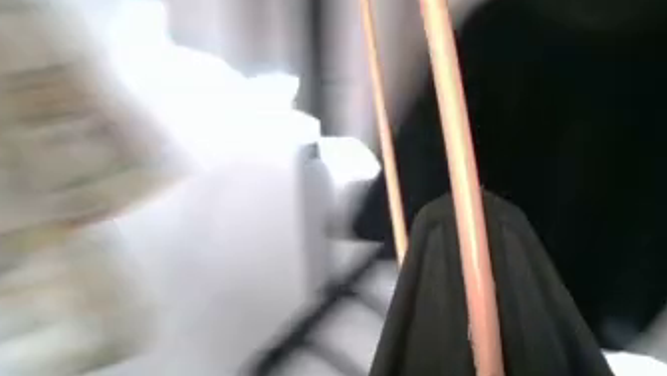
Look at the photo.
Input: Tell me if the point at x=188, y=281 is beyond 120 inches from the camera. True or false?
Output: false
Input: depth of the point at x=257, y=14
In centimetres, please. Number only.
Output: 148.4
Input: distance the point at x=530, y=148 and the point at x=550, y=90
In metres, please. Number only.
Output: 0.063
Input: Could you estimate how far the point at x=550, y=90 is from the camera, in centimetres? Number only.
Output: 49.2
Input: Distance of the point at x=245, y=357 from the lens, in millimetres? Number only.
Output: 1222
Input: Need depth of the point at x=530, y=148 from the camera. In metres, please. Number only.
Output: 0.540
